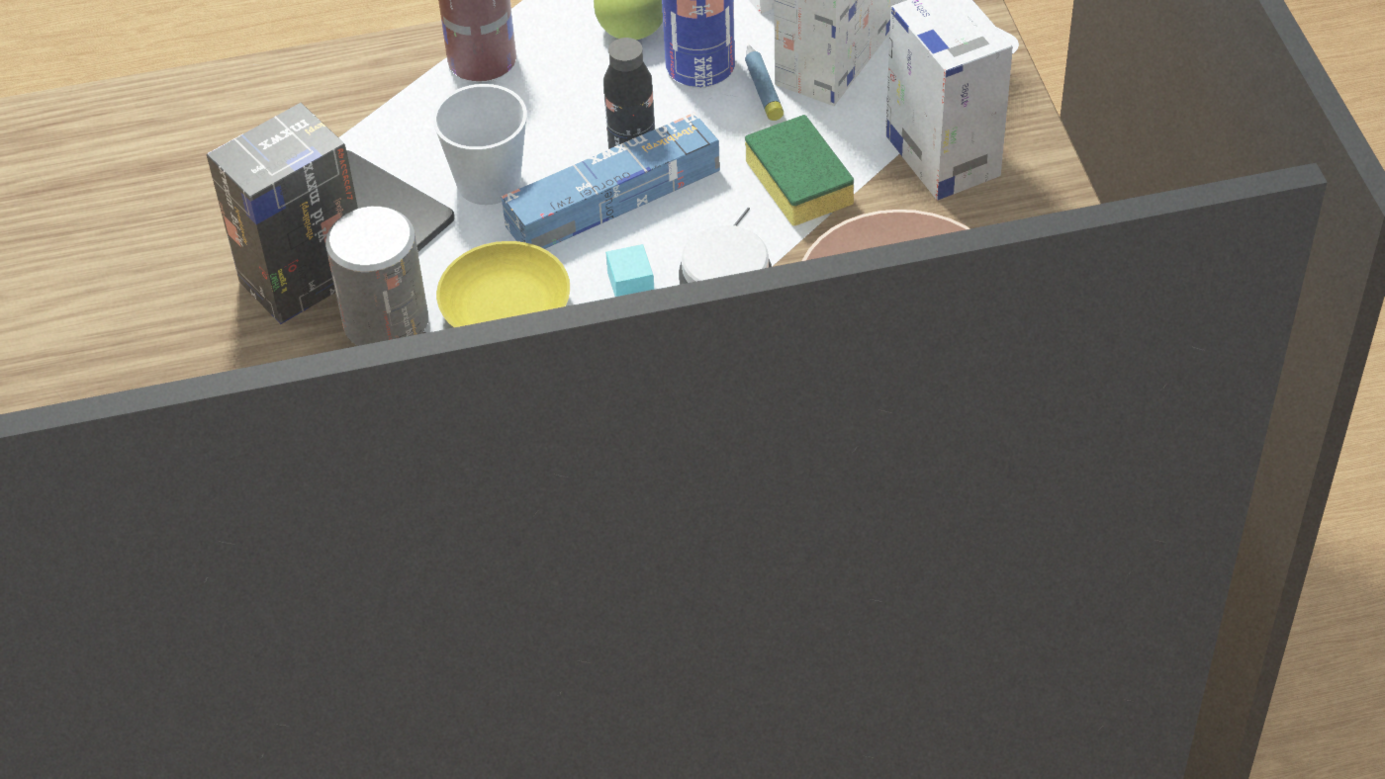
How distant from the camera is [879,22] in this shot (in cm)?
227.1

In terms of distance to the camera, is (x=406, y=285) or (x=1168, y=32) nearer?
(x=406, y=285)

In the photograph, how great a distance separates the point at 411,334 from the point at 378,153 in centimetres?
24.2

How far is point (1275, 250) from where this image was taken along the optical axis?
1.718 meters

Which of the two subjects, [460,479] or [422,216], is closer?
[460,479]

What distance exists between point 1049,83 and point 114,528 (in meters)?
2.123

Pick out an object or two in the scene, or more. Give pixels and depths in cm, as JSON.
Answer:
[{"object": "bowl", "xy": [501, 283], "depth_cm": 211.1}]

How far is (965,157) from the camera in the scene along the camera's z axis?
7.015 feet

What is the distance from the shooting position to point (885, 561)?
1.901 m

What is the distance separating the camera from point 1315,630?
2.879 metres

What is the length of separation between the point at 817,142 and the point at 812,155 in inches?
0.67

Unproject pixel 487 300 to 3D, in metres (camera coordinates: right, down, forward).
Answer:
(-0.178, -0.078, 2.099)

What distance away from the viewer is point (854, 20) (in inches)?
86.87

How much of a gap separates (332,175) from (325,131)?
0.120 ft

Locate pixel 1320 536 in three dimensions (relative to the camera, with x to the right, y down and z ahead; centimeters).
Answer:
(77.1, 18.0, 296.7)

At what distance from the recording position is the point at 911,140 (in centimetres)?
216.6

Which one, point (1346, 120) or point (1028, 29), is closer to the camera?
point (1346, 120)

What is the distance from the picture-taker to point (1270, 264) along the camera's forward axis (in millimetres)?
1729
